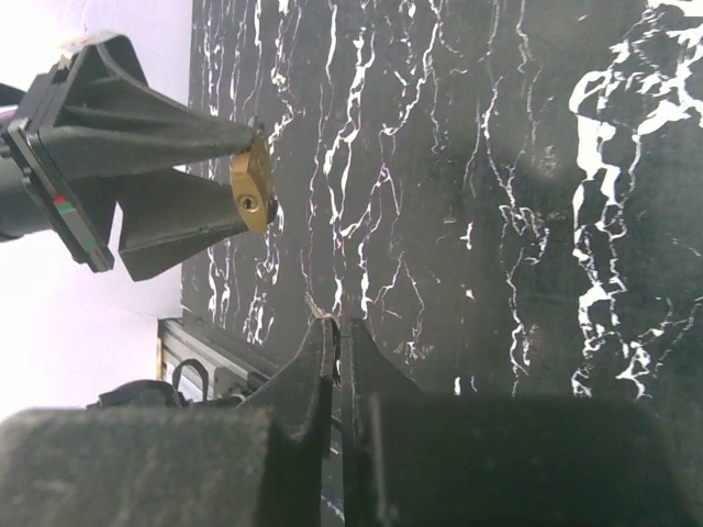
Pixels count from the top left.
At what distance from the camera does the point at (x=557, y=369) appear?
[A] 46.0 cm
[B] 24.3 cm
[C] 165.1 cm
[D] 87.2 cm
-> B
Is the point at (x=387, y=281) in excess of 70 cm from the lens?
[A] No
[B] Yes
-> A
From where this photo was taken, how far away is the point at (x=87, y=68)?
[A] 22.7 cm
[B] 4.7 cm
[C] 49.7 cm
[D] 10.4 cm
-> A
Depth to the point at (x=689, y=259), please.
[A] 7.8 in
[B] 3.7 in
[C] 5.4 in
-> A
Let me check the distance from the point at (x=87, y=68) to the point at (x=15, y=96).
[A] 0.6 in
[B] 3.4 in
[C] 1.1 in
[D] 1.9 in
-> D
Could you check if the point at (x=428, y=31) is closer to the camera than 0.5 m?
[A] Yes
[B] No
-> A
